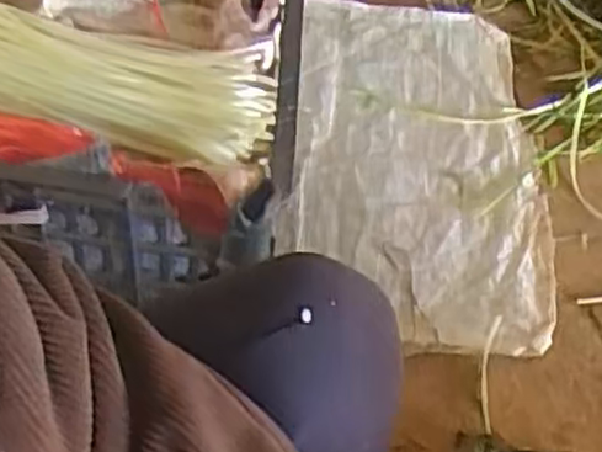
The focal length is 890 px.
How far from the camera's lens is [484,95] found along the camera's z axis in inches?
42.38

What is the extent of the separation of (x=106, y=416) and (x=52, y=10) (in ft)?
1.699

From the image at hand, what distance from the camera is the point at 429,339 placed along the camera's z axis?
872 mm

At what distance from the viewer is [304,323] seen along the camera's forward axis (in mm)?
387

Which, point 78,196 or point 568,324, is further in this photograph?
point 568,324

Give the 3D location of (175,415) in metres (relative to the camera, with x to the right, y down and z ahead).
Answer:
(-0.045, 0.068, 0.323)

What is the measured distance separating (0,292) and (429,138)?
2.566 ft

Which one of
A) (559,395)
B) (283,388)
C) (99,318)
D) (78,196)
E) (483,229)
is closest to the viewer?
(99,318)

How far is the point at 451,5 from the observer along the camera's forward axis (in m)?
1.146

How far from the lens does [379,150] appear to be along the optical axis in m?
1.016

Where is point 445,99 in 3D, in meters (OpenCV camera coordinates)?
(0.174, -0.154, 1.074)

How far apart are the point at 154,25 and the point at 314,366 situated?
46.5 cm

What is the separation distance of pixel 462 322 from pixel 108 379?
0.613 meters

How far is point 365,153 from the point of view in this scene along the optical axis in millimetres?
1010

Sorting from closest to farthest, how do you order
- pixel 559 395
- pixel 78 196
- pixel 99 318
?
pixel 99 318
pixel 78 196
pixel 559 395

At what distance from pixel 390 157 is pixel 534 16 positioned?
0.309 m

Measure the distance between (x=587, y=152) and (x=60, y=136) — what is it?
2.100ft

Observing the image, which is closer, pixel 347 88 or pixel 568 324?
pixel 568 324

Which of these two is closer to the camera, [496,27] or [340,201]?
[340,201]

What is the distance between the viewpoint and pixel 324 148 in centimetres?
100.0

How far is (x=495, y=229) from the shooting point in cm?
95.6

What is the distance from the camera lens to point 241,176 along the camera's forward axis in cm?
67.9

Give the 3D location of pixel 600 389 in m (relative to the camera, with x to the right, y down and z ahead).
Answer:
(0.288, 0.157, 0.866)
